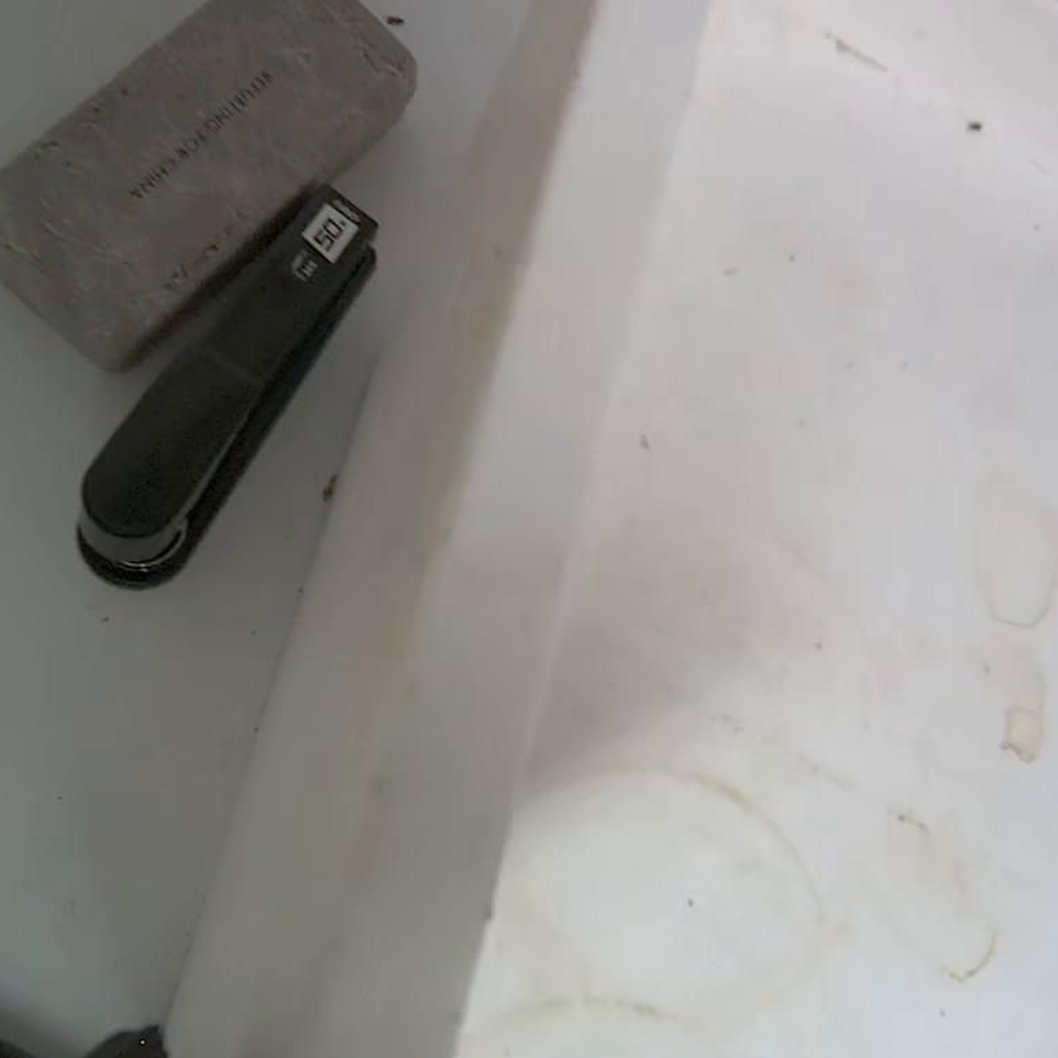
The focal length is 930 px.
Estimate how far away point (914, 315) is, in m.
0.165
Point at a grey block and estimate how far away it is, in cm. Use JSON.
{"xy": [117, 220], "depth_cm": 31.1}
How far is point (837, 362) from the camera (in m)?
0.156
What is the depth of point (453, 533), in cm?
9.2
